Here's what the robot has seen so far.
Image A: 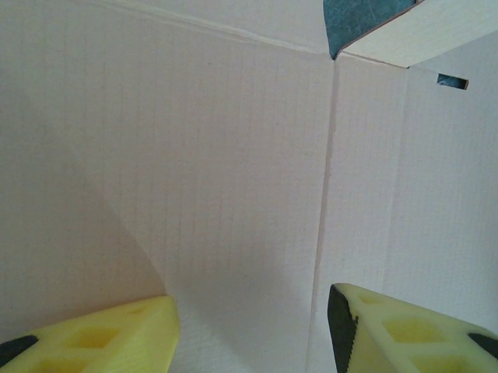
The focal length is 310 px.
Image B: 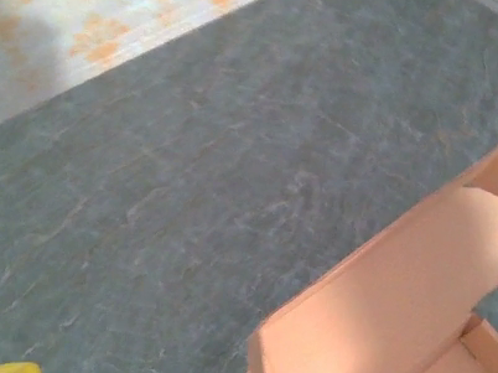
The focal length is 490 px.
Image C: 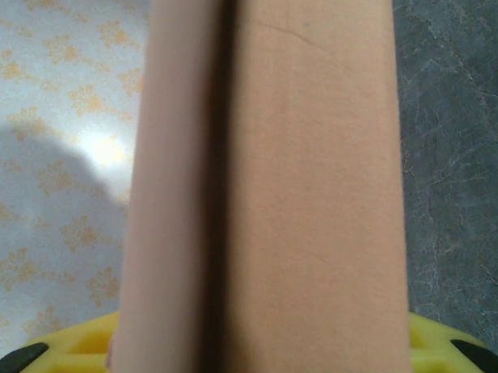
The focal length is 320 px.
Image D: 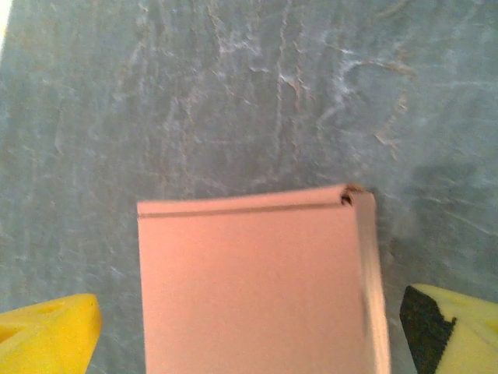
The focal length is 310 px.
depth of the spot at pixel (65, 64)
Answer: Close to 26.2cm.
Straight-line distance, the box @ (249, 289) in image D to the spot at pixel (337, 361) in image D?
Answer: approx 3.7cm
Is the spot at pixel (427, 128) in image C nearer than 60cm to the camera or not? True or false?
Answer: True.
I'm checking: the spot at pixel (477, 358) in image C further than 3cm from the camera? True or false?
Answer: True.
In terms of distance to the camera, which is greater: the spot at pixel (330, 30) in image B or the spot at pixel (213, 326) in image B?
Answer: It's the spot at pixel (330, 30) in image B.
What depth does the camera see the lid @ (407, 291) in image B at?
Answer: Estimated at 25.8cm.
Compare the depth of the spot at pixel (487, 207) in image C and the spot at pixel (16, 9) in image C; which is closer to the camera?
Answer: the spot at pixel (487, 207) in image C
